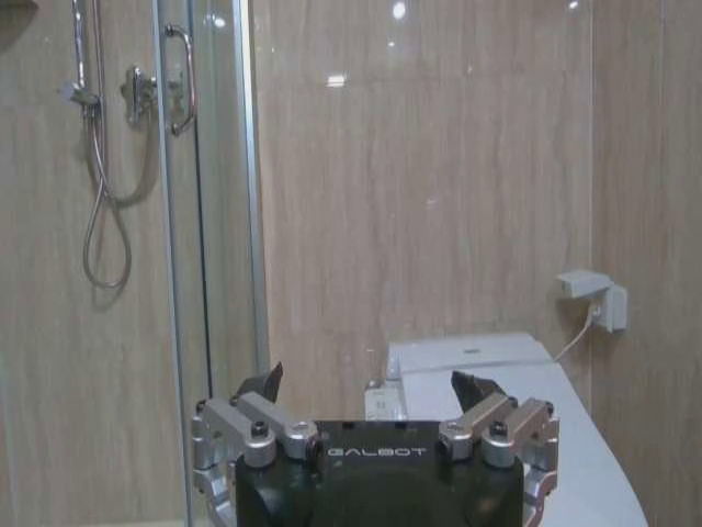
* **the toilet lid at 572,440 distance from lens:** 67 centimetres
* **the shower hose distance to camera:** 114 centimetres
